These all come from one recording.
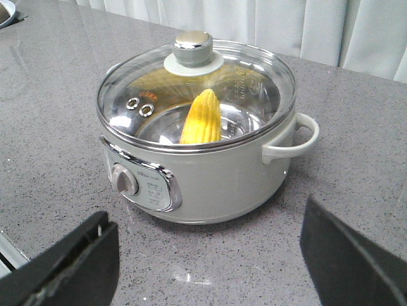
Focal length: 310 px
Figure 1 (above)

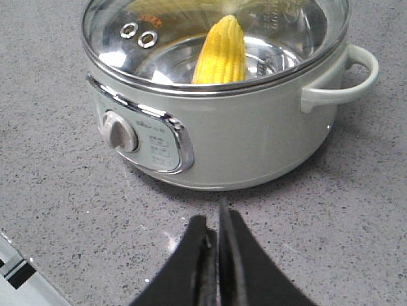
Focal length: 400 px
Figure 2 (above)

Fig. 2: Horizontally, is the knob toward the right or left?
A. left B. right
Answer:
A
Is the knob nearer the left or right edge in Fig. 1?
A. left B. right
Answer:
A
